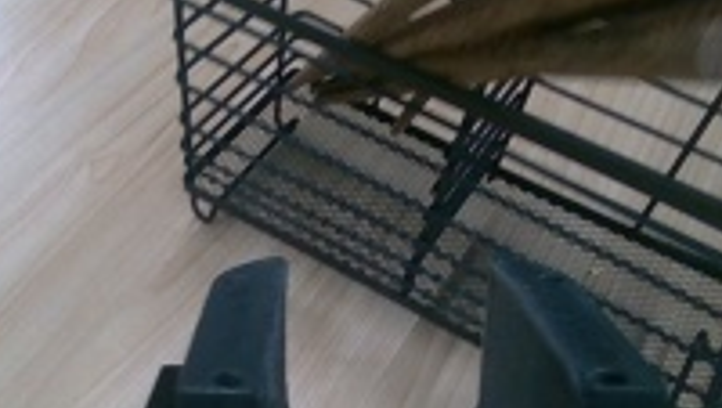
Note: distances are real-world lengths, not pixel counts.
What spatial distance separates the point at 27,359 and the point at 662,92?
0.324 m

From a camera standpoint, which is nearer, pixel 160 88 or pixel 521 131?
pixel 521 131

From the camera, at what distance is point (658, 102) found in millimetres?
404

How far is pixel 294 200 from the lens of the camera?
332mm

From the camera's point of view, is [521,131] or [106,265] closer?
[521,131]

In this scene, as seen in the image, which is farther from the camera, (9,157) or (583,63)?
(9,157)

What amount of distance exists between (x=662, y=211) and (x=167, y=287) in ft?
0.717

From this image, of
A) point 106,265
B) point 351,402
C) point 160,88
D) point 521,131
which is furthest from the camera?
point 160,88

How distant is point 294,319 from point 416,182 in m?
0.091

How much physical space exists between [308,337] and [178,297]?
5.2 centimetres

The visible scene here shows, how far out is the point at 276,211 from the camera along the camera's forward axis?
320 millimetres

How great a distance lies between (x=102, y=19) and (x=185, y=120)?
154 millimetres

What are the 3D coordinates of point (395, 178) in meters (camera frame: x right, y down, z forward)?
(0.014, -0.010, 0.350)

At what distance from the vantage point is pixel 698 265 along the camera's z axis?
31.9 centimetres

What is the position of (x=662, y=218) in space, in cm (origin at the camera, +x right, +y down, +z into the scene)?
(13.2, 0.7, 35.5)

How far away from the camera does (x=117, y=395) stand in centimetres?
26.6

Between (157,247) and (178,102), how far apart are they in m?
0.084

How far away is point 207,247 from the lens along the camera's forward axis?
313 mm

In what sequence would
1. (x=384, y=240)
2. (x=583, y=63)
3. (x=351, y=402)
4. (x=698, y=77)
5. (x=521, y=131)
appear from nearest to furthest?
1. (x=698, y=77)
2. (x=583, y=63)
3. (x=521, y=131)
4. (x=351, y=402)
5. (x=384, y=240)

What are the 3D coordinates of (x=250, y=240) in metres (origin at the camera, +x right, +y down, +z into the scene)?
(-0.045, 0.015, 0.318)

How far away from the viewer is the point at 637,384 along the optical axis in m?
0.075

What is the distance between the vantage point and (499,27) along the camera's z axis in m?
0.143

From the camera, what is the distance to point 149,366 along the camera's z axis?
0.274 m
